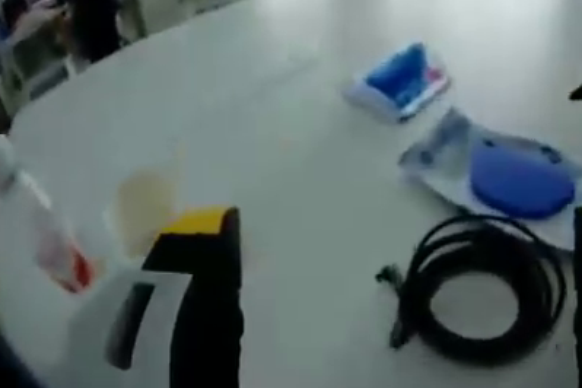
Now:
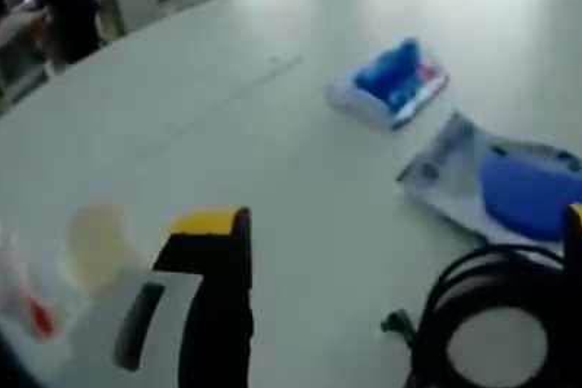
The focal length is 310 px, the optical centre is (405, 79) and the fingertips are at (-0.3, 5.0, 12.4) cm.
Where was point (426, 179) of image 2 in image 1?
[422, 163]
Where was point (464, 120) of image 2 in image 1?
[459, 115]
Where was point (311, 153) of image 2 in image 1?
[326, 141]
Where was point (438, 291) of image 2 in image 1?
[421, 254]
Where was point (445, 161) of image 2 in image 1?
[441, 149]
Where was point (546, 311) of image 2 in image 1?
[517, 277]
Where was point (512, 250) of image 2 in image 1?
[485, 220]
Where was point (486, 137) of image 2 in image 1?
[479, 131]
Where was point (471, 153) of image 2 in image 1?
[465, 144]
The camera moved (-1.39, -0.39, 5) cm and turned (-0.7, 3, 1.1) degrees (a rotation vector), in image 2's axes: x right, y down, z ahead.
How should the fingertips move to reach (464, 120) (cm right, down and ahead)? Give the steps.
In image 1: (459, 115)
Lens distortion: small
With the camera's turn undone = (459, 115) rotated by (0.7, -3, -1.1) degrees = (443, 110)
Disparity in x = 443 - 464 = -21 px
Pixels from centre = 443 - 405 = 38 px
Depth = (focal length * move right - pixels from centre * move ahead) / disparity = (310 * (-1.39) - 38 * 5) / (-21) = (-430.9 - 190) / (-21) = -620.9 / (-21) = 29.6 cm
Right of the camera: about 5.8 cm
Down from the camera: about 4.0 cm
Offset = (right, down, depth) - fingertips = (5.8, 4.0, 29.6) - (-0.3, 5.0, 12.4) = (6.1, -1.0, 17.2) cm
If I closed now, would that point be between the fingertips? no
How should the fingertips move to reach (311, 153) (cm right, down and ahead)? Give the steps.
In image 1: (326, 141)
Lens distortion: too large to triangulate
Estimated depth: about 28.3 cm
Right of the camera: about -9.0 cm
Down from the camera: about 7.2 cm
Offset = (right, down, depth) - fingertips = (-9.0, 7.2, 28.3) - (-0.3, 5.0, 12.4) = (-8.7, 2.2, 15.9) cm
If I closed now, would that point be between the fingertips? no
